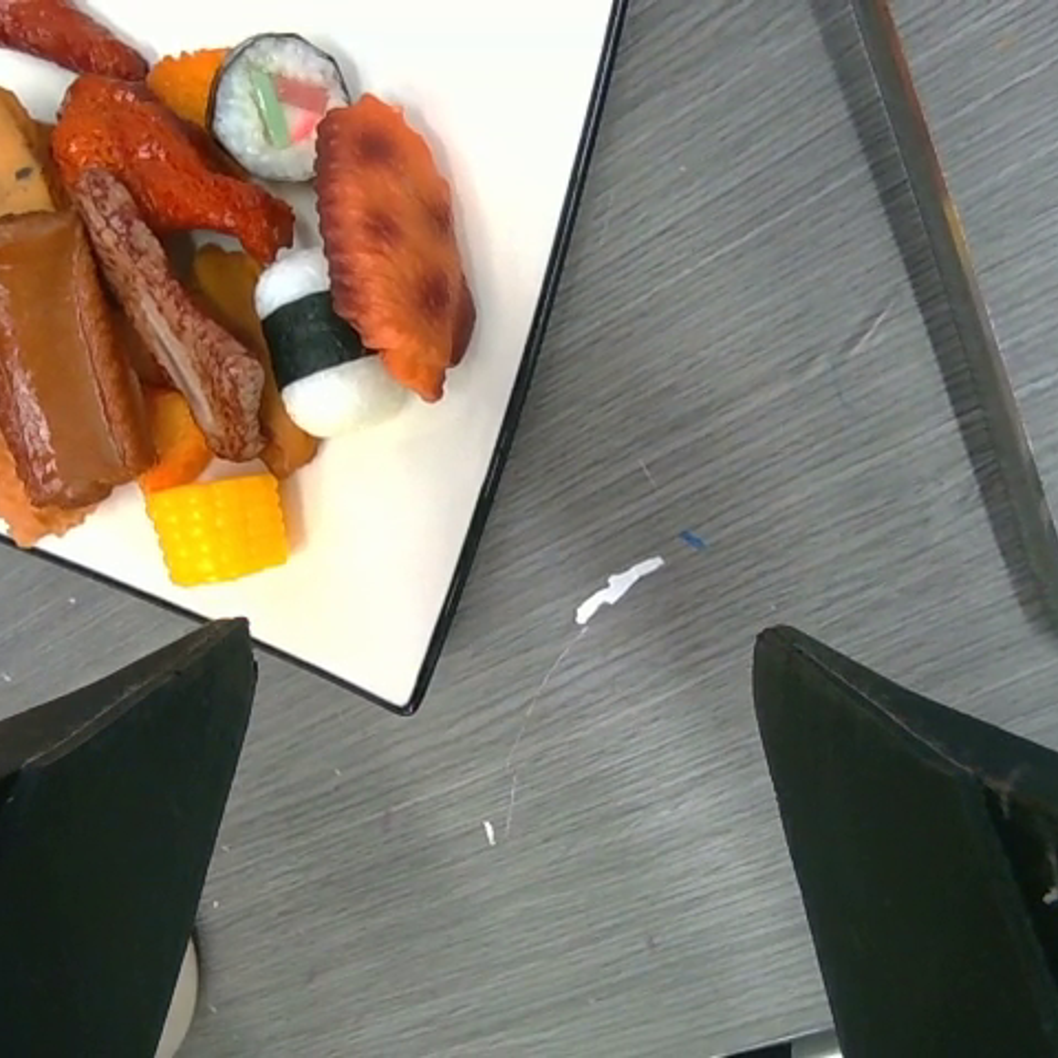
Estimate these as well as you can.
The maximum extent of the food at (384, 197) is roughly 8 centimetres.
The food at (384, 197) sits 21 centimetres from the camera.
